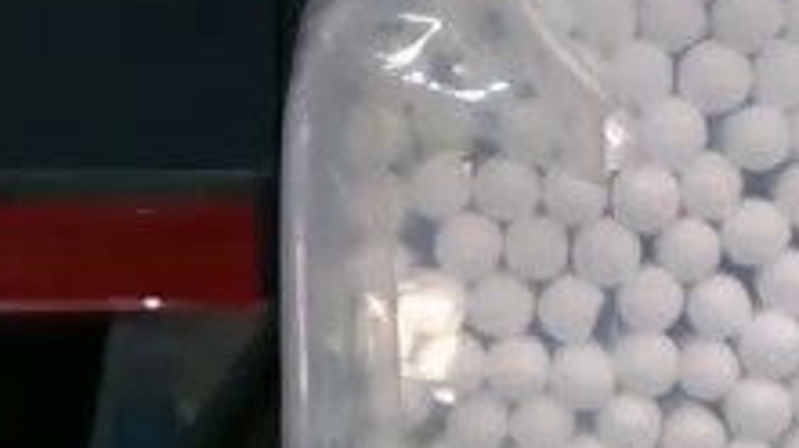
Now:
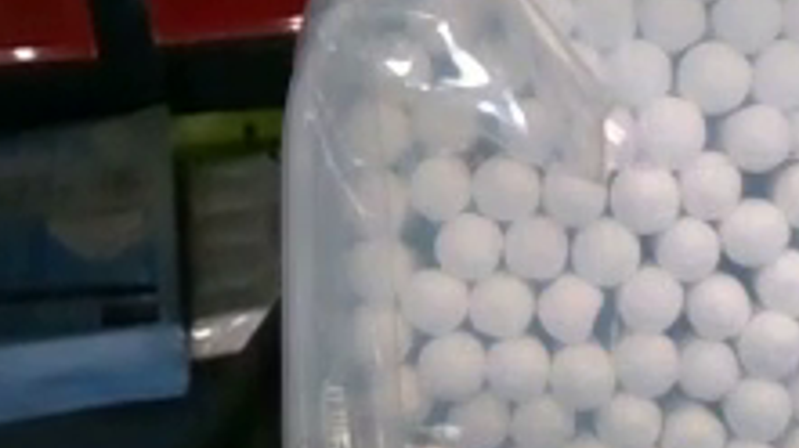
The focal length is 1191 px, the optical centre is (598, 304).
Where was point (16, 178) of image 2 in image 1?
[152, 359]
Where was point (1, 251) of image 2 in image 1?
[132, 423]
